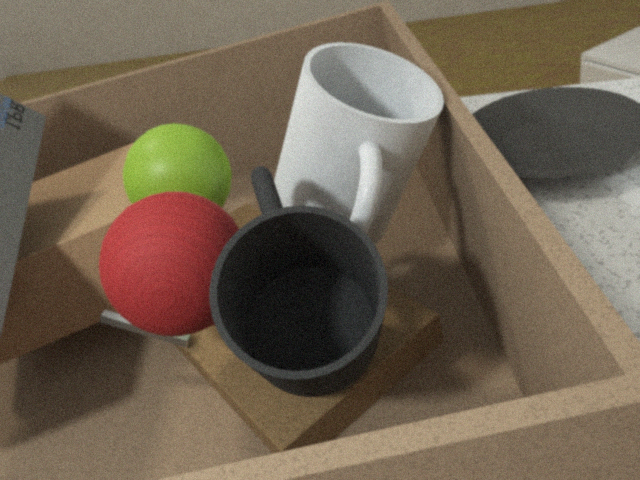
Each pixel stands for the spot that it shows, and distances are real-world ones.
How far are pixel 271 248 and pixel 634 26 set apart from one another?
8.445 ft

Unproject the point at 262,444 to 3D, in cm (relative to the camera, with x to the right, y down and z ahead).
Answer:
(-3.0, 10.7, 30.1)

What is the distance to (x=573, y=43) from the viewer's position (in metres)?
2.328

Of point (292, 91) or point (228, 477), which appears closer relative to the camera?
point (228, 477)

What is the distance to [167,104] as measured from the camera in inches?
19.42

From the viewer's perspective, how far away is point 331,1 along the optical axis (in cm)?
308.0

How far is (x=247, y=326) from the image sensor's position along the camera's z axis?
0.954 ft

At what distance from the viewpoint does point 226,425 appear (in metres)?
0.316

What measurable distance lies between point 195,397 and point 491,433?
22.8 centimetres

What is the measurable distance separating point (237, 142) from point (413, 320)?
27.6 cm

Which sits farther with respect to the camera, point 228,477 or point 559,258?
point 559,258

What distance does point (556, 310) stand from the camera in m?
0.198

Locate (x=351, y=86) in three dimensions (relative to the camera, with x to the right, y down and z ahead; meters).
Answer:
(0.018, -0.089, 0.333)

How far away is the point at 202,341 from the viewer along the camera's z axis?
0.340 metres

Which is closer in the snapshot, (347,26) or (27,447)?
(27,447)

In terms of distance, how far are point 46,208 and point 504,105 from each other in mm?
378

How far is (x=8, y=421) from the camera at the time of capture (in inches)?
14.15
